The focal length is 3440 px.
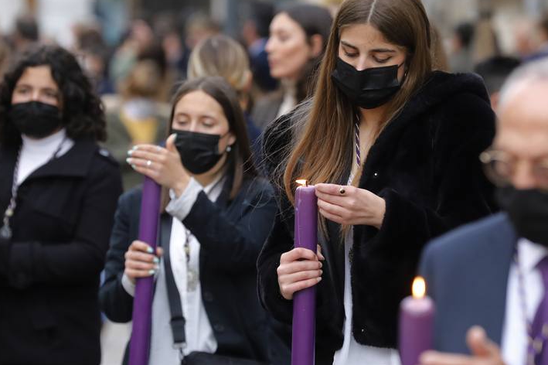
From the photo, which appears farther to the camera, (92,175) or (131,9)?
(131,9)

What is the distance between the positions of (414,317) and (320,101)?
3.93m

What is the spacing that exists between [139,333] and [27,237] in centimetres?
146

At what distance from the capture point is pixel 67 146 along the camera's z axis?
12.3 m

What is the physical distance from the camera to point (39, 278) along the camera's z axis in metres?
11.8

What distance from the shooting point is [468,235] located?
6.73 metres

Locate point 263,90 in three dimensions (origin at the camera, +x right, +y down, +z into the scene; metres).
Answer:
(-0.05, -0.50, 18.66)

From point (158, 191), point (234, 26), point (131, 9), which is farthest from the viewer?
point (131, 9)

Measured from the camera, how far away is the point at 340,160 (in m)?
9.54

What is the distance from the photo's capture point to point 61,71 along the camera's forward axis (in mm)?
12232

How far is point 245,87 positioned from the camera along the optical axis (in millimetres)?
14436

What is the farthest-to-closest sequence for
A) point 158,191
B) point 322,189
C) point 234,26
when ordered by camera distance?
1. point 234,26
2. point 158,191
3. point 322,189

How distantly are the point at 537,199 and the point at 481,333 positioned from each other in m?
0.52

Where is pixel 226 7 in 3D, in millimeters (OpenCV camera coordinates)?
(-386, -1431, 28127)

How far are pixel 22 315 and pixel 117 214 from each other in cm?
56

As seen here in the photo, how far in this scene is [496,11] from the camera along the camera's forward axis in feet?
152

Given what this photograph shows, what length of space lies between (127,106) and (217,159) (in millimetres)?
10141

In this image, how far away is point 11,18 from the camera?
43.8 metres

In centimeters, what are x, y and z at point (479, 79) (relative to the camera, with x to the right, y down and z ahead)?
(55, -28, 927)

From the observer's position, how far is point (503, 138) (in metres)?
6.35

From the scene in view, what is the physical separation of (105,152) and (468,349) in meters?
6.03

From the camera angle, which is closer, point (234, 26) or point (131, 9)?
point (234, 26)

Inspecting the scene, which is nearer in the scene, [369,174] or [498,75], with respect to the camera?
[369,174]
